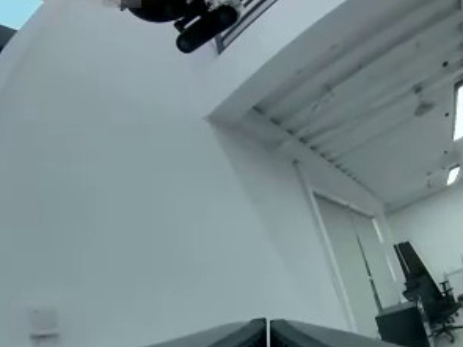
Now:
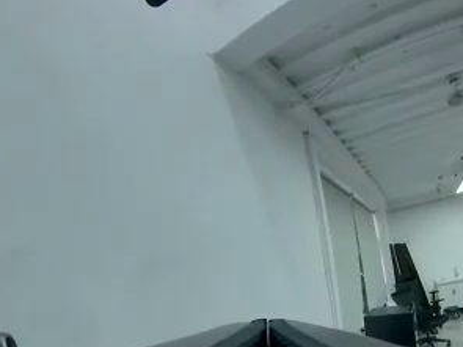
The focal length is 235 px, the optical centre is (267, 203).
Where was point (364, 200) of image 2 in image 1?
[361, 208]
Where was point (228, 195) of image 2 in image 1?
[240, 233]
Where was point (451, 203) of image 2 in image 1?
[445, 194]
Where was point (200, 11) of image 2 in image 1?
[188, 77]
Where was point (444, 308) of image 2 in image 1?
[457, 296]
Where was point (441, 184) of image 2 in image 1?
[431, 179]
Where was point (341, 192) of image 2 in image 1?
[337, 206]
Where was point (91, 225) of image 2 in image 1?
[148, 276]
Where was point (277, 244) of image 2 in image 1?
[286, 265]
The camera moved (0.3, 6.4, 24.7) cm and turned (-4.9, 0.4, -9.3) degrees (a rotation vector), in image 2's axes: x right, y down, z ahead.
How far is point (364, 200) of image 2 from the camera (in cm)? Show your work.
Match in image 1: (361, 208)
Lens distortion: small
Without the rotation = (361, 208) rotated by (4.9, -0.4, 9.3) degrees = (359, 203)
Disparity in x = 359 − 364 = -5 px, too small to triangulate
Estimated depth ≈ 395.1 cm
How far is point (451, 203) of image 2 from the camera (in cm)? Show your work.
Match in image 1: (445, 194)
Lens distortion: too large to triangulate
Estimated depth ≈ 420.5 cm
